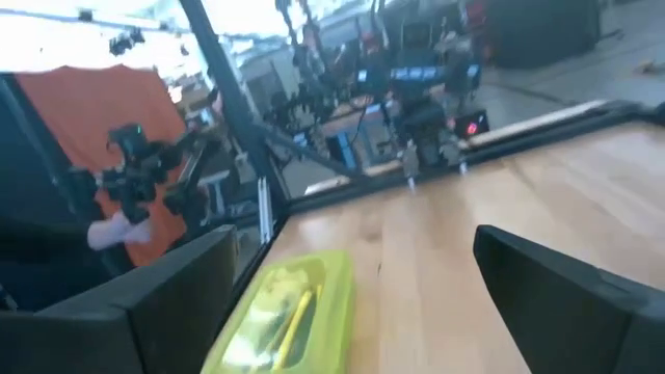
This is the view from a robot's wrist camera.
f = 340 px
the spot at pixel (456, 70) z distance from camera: 48.0 cm
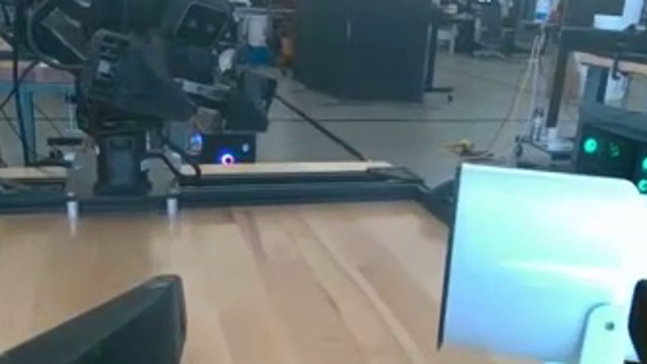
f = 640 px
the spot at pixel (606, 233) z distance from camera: 30.8 cm
